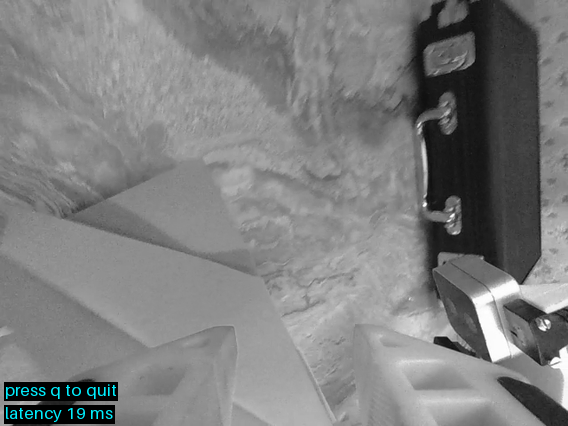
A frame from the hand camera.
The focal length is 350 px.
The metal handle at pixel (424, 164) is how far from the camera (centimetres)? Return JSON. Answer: {"answer_cm": 34}
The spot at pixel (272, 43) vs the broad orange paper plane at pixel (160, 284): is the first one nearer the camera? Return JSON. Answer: {"answer": false}
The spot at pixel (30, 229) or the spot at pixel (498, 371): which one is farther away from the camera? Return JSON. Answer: {"answer": "spot at pixel (30, 229)"}
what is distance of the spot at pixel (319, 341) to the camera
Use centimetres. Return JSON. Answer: {"answer_cm": 25}
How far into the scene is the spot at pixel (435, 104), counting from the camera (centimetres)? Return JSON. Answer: {"answer_cm": 32}
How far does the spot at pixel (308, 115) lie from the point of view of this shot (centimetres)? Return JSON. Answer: {"answer_cm": 23}
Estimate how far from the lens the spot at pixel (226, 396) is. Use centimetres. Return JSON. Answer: {"answer_cm": 8}
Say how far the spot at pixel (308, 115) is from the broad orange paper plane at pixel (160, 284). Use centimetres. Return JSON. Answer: {"answer_cm": 14}
